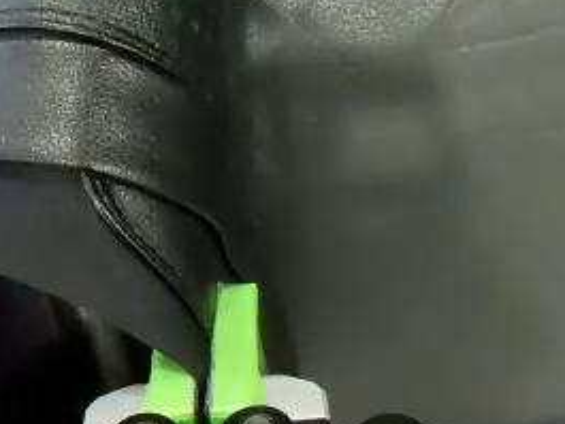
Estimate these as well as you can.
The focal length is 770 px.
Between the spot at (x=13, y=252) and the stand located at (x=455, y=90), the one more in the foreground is the spot at (x=13, y=252).
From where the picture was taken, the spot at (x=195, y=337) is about 0.13 m away.
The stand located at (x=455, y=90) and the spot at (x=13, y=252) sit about 0.16 m from each other.
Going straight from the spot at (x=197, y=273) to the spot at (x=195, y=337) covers 0.01 m.
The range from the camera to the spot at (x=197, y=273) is 0.13 m.
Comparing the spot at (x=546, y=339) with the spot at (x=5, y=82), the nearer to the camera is the spot at (x=5, y=82).
